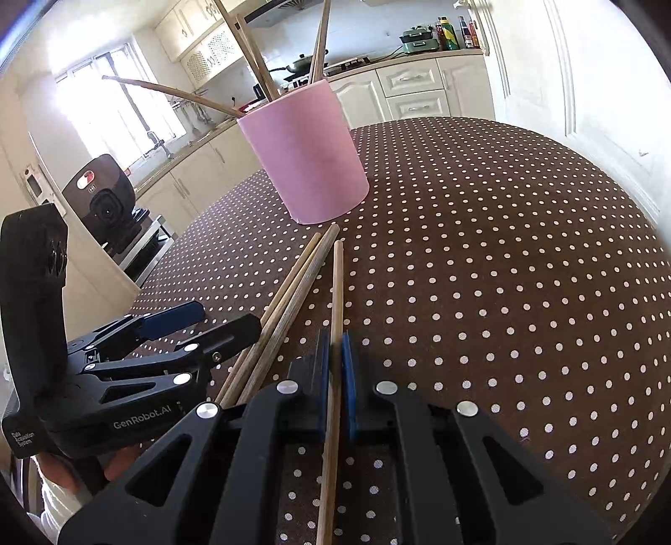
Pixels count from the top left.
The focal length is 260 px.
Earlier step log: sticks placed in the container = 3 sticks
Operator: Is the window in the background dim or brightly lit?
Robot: Very bright, overexposed
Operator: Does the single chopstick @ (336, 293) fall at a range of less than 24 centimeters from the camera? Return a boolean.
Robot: True
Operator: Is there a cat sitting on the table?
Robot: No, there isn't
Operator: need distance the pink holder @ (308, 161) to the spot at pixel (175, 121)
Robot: 251.3 centimeters
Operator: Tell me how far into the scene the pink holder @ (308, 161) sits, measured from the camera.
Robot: 17.8 centimeters
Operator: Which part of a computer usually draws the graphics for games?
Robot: The graphics card (GPU)
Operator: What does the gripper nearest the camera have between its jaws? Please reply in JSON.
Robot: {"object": "thin wooden stick", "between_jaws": true}
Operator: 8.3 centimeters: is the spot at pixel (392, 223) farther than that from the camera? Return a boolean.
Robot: True
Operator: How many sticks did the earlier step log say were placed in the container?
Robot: The log said 3 sticks were placed in the container.
